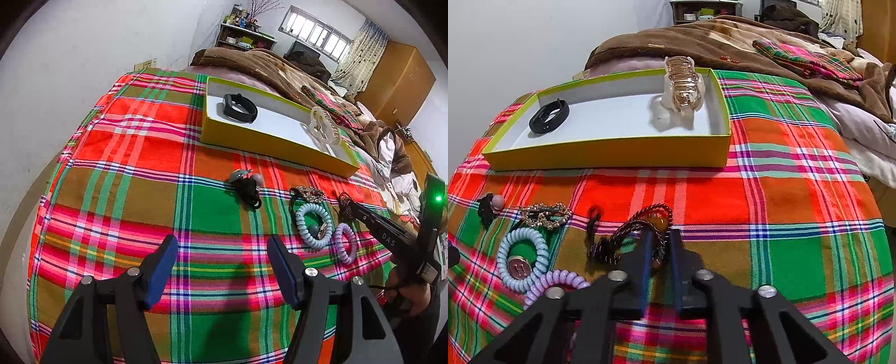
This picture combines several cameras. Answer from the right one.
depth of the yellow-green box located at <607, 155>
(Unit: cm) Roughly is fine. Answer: 16 cm
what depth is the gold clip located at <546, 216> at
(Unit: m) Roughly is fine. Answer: 0.14 m
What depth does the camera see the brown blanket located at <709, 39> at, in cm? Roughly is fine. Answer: 51 cm
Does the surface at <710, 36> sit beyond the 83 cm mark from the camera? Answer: Nope
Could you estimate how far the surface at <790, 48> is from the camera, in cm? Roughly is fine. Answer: 55 cm
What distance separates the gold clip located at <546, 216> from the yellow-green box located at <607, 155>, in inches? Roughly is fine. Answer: 3 in
